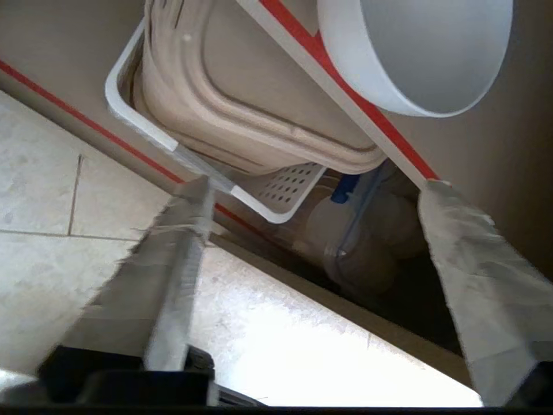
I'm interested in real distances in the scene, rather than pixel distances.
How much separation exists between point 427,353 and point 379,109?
0.563 ft

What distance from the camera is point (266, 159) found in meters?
0.458

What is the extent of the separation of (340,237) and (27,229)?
467mm

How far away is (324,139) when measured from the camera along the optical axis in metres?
0.330

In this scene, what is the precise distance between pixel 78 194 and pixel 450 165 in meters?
0.547

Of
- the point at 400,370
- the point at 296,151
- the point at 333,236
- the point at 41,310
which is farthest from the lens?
the point at 400,370

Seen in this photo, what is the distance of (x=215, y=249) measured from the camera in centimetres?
73.1

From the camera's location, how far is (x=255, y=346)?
31.42 inches

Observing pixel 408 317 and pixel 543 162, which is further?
pixel 408 317

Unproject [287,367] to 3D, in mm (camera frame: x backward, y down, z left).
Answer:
(-847, 364, -23)

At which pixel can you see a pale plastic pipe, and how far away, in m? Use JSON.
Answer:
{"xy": [360, 236], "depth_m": 0.517}

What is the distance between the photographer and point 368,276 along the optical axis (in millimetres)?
542

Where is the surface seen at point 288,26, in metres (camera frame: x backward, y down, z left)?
(-0.202, -0.097, -0.006)

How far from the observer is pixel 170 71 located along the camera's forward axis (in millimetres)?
284

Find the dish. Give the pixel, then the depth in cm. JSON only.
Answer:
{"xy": [419, 51], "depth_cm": 21.3}

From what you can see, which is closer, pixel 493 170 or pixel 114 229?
pixel 493 170

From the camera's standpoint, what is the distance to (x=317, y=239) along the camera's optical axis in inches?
21.38

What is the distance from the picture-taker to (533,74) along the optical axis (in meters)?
0.332

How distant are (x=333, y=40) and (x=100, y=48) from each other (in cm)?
46.1
